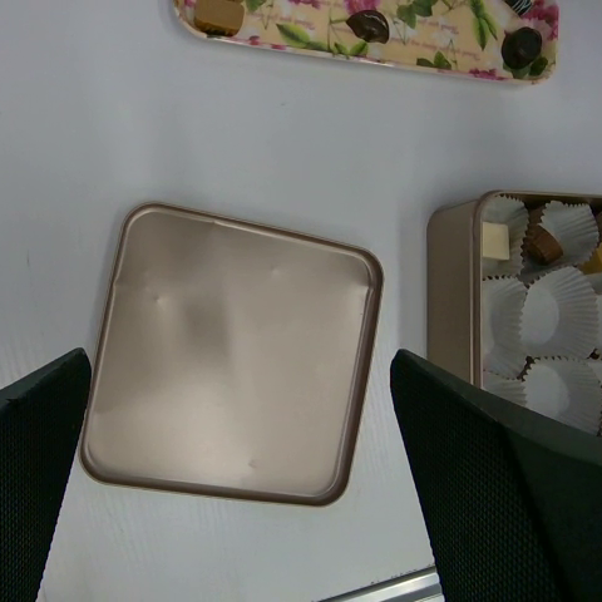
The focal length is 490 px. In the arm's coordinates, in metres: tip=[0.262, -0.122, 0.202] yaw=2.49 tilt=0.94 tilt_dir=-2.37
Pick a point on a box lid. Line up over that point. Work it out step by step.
Box lid: at (231, 351)
Spot straight below the gripper: (186, 342)
Offset right in the picture ≈ 0.030 m
Offset up in the picture ≈ -0.007 m
Picture right, in the arm's axes = (cos(yaw), sin(yaw)) = (cos(2.49), sin(2.49)) = (-0.795, 0.606)
Picture up, in the arm's axes = (-sin(yaw), cos(yaw)) = (-0.606, -0.795)
Move = offset right × picture right + offset up × picture up = 0.030 × (-0.795, 0.606) + (-0.007) × (-0.606, -0.795) = (-0.020, 0.024) m
Goal = tip + move = (0.262, -0.122) + (-0.020, 0.024) = (0.242, -0.098) m
Length of the move = √((-0.020)² + 0.024²) = 0.031 m
Lined up already (within 0.02 m)? 0.031 ≥ 0.02, so no
